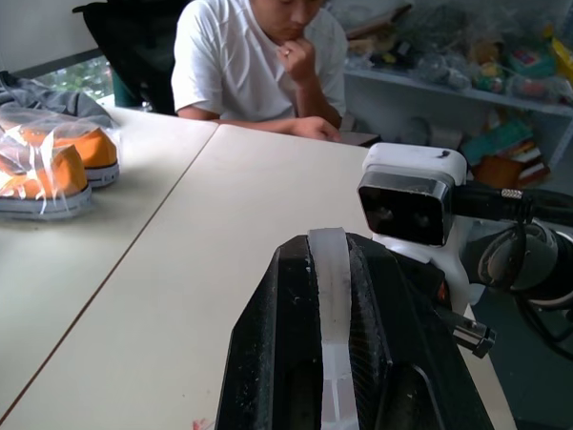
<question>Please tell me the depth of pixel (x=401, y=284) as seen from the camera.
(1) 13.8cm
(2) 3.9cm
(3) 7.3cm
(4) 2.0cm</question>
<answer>3</answer>
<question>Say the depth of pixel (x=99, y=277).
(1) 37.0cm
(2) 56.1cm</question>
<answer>1</answer>
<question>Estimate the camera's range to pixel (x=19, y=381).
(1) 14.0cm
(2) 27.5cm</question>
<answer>2</answer>
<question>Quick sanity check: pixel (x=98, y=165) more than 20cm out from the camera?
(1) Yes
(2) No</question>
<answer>1</answer>
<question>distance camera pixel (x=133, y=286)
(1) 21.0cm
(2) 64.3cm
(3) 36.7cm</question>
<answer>3</answer>
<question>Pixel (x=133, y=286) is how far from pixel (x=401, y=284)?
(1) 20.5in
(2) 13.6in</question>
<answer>2</answer>
